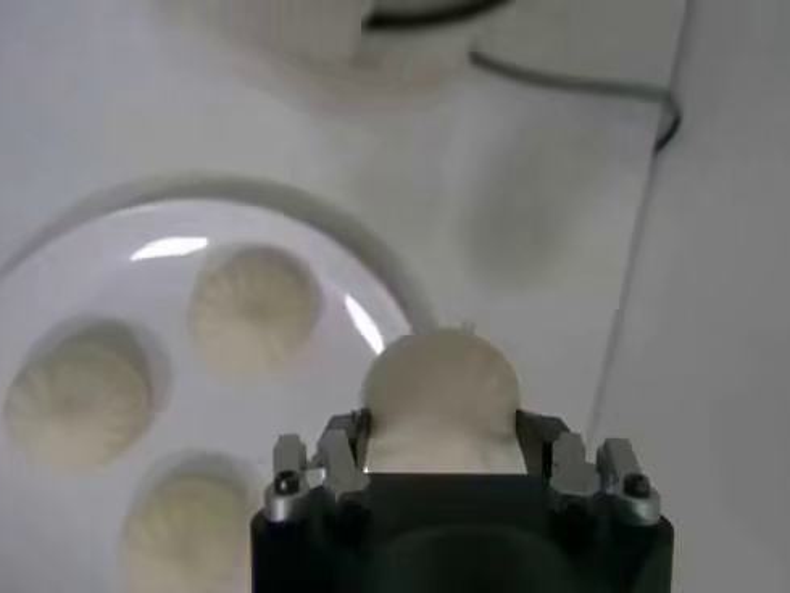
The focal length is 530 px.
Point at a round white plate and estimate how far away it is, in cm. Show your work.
Location: (28, 519)
Opposite edges: (55, 238), (196, 468)
Size in pixels = √((196 - 55)² + (468 - 238)²) = 270 px
Physical size ≈ 19.1 cm
Distance from the camera = focal length · physical size / size in pixels = 530 · 19.1 / 270 = 37.5 cm
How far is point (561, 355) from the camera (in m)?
0.47
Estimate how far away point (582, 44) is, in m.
0.48
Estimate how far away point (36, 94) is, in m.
0.36
